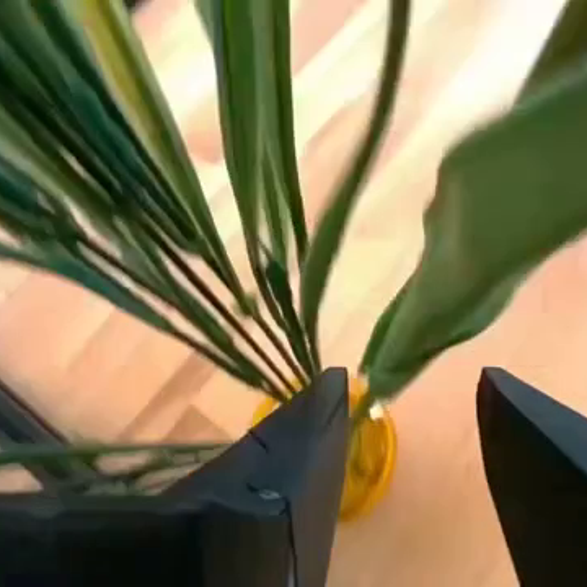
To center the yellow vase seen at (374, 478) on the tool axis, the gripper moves 3 millimetres right and 137 millimetres down.
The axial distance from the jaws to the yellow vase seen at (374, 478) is 143 millimetres.
